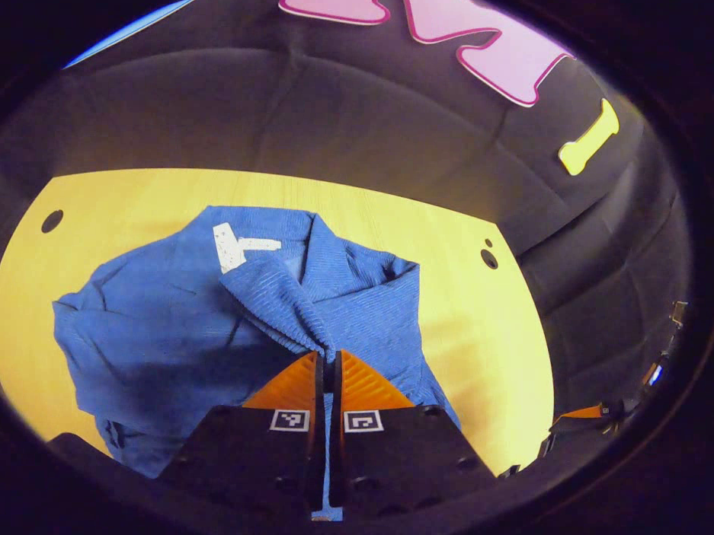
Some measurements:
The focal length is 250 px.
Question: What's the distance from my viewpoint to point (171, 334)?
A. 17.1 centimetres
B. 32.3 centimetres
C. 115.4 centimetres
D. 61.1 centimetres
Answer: A.

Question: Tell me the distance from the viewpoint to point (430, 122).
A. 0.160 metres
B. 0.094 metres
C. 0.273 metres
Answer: C.

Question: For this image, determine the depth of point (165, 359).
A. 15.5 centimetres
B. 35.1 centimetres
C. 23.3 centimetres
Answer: A.

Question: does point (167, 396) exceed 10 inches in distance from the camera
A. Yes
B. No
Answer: B.

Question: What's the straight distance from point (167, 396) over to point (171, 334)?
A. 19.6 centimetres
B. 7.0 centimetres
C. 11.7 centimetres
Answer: B.

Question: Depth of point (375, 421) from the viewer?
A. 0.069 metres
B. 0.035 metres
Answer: A.

